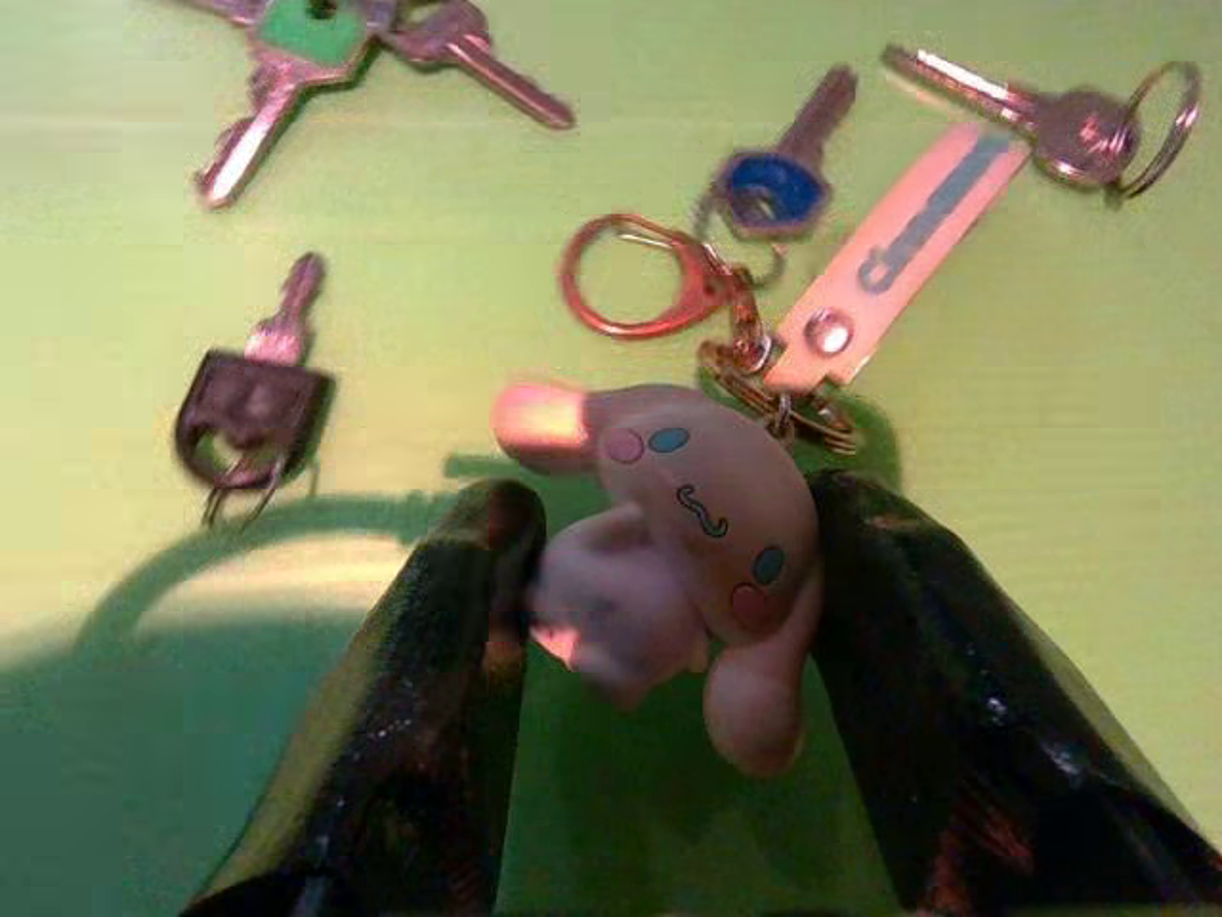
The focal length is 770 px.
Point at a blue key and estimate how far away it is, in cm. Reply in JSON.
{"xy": [774, 191], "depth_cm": 13.7}
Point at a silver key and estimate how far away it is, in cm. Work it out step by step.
Pixel: (1083, 134)
Endpoints: (884, 51), (1131, 157)
Span in the image = √((1131 − 884)² + (157 − 51)²) = 269 px
Real span ≈ 5.1 cm
Distance = focal length × real span / span in the image = 770 × 5.1 / 269 = 14.6 cm
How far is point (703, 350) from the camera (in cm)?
12.7
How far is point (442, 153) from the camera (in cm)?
13.8
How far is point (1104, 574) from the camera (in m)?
0.122
